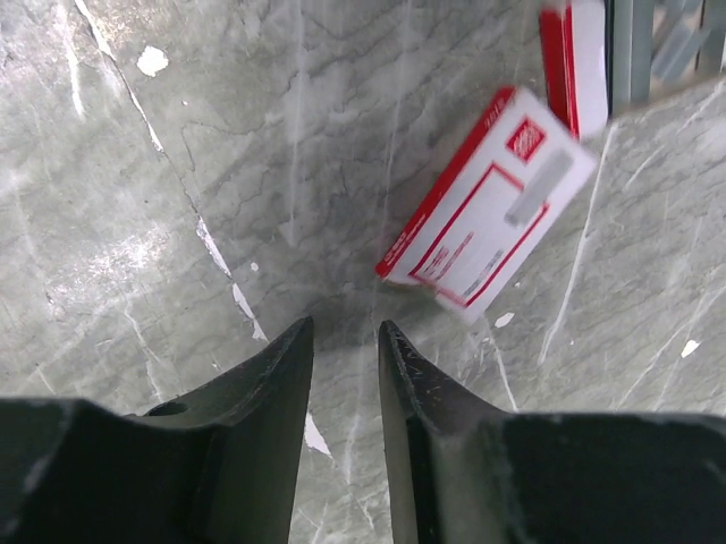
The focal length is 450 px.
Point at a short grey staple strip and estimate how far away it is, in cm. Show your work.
Location: (539, 187)
Edge pixels: (512, 224), (567, 152)
Size in the image = sqrt((567 - 512)^2 + (224 - 152)^2) = 91 px
True size: about 2.6 cm
Depth = focal length * true size / size in the image = 450 * 2.6 / 91 = 12.9 cm
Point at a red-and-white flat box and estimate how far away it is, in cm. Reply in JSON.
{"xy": [477, 227], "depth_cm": 13.7}
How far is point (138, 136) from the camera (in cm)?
11.4
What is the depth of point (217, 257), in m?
0.13
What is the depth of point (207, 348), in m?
0.15
